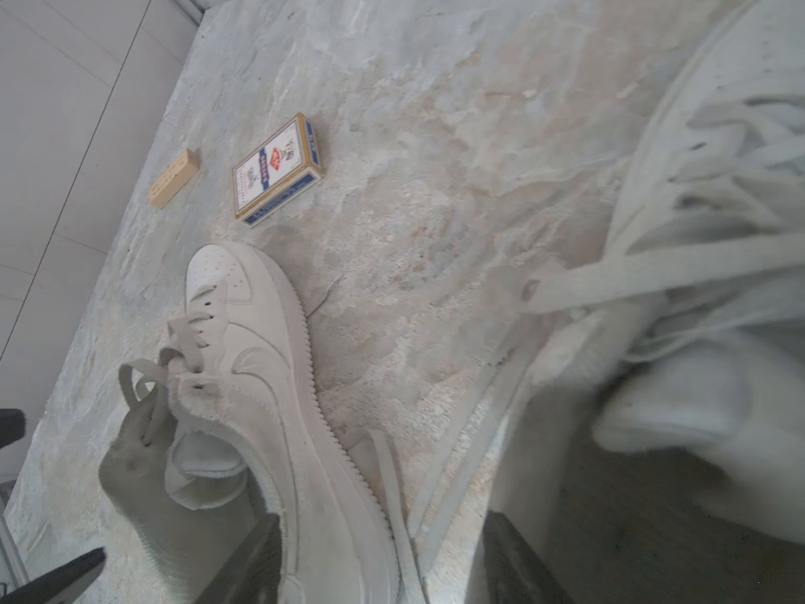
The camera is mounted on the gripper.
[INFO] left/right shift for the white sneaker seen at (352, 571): Left by 1.4 cm
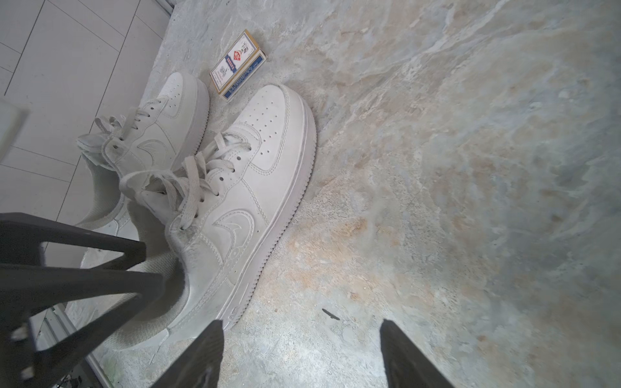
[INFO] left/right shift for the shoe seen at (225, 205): Left by 8.0 cm
